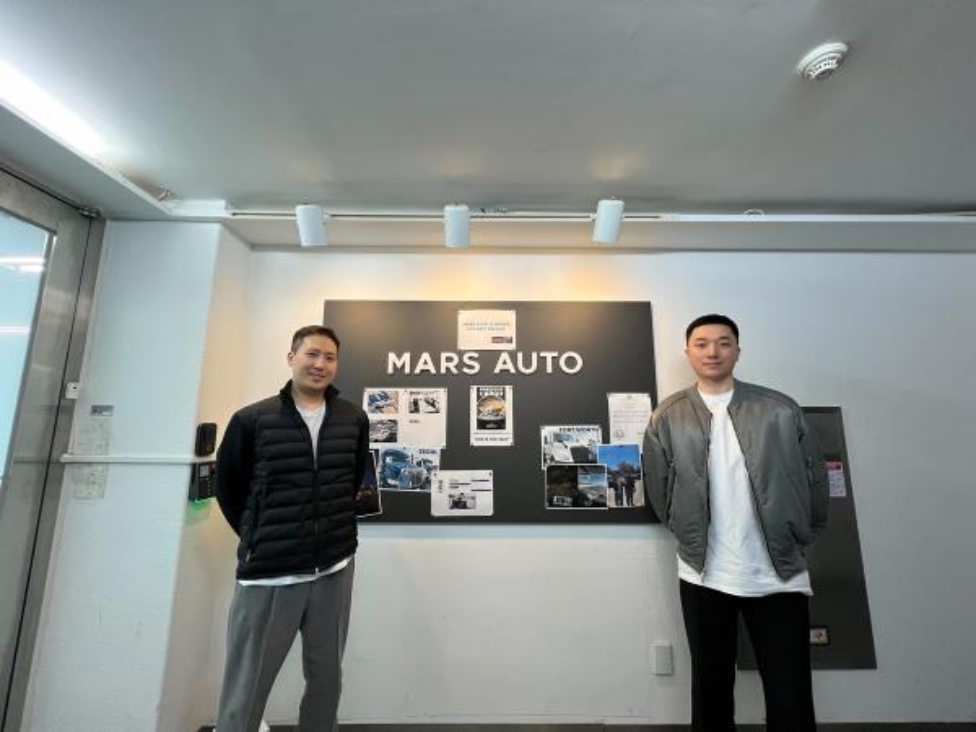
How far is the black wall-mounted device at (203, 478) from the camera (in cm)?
197.0
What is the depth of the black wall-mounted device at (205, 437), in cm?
200.4
